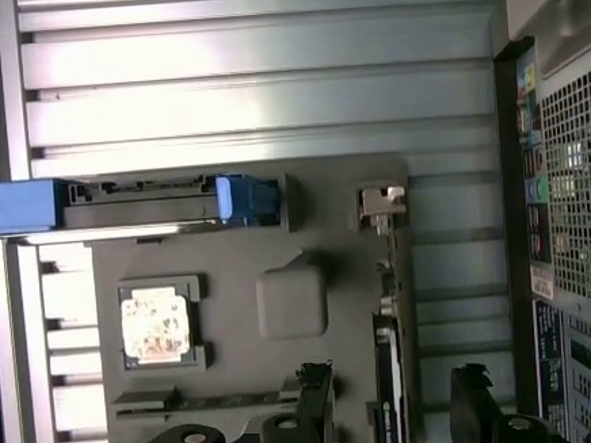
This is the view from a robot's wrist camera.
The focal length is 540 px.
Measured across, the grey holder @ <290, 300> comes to 2.9 cm.
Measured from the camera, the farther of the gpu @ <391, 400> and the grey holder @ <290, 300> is the gpu.
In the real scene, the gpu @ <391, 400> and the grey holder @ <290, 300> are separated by 10.4 cm, point to point.
